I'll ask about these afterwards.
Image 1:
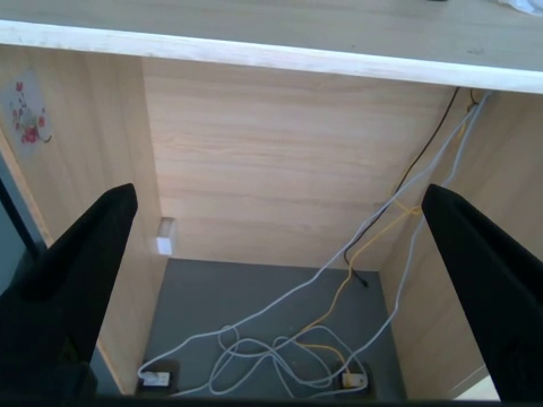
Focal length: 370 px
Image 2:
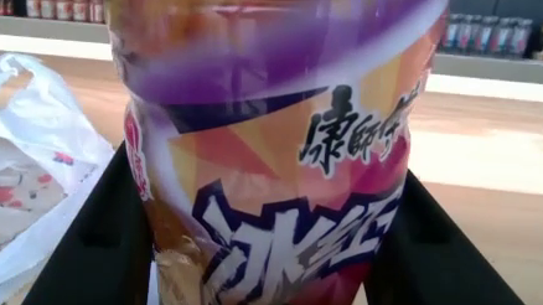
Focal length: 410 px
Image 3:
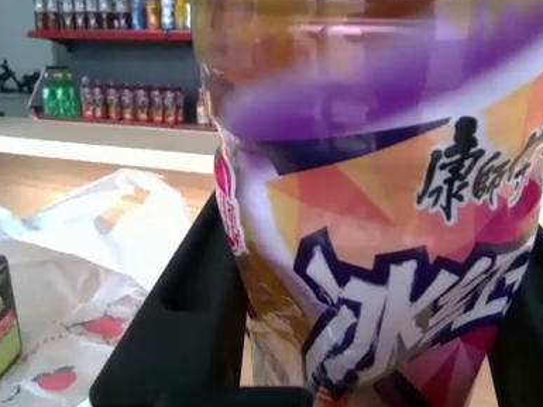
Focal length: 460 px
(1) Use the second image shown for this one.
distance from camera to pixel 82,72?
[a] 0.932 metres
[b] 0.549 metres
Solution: b
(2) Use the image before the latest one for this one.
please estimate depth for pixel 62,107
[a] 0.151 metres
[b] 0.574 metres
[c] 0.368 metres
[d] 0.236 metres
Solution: c
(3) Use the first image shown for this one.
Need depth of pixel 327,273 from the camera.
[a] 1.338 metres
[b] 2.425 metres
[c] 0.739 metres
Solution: a
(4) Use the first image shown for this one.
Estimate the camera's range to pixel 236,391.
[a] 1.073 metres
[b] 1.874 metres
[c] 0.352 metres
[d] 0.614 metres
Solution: a
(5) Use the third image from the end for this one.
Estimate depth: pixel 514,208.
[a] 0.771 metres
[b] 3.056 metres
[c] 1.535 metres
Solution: a
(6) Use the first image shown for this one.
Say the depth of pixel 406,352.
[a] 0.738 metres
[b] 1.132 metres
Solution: b
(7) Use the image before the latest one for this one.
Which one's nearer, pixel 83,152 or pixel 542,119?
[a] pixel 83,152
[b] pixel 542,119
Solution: a
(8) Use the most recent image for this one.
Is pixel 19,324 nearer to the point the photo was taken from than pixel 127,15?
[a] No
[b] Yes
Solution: b
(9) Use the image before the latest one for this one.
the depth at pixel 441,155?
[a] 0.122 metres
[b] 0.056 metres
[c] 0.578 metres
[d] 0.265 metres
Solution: c
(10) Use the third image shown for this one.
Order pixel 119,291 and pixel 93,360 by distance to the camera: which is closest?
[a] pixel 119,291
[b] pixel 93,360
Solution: b
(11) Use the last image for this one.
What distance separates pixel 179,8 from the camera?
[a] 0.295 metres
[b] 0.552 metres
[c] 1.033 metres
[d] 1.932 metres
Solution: d
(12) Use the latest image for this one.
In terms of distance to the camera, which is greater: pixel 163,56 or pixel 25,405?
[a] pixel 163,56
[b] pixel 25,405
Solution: a
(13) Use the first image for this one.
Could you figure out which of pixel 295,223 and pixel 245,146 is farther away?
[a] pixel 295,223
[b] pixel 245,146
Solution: a
